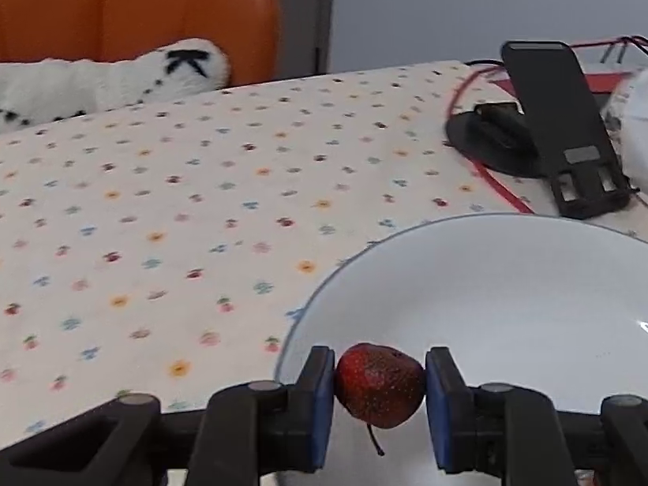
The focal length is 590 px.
What's the actual width across the red fruit at (x=378, y=379)? Report lengths in mm.
Roughly 22 millimetres.
The plate at (x=579, y=312) from the red fruit at (x=378, y=379), distance? Report lengths in mm.
I get 140 millimetres.
